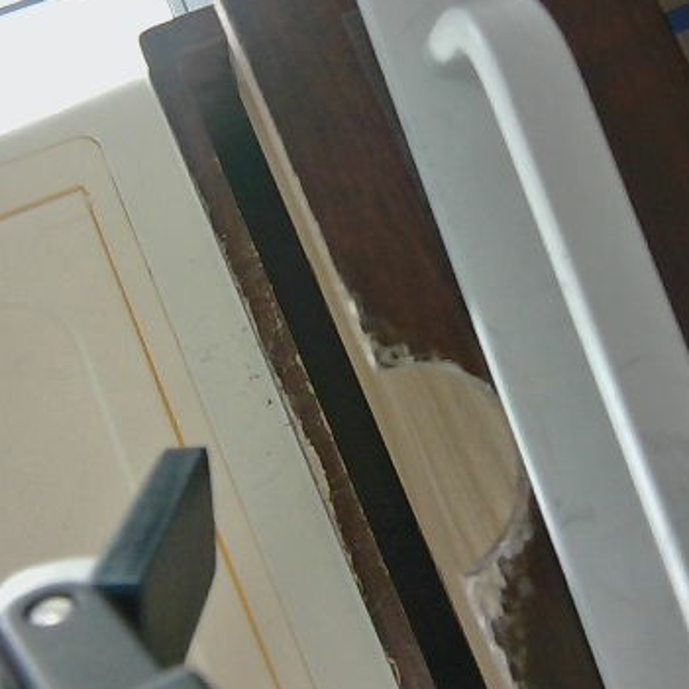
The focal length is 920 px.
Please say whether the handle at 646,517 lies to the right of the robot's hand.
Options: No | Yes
Yes
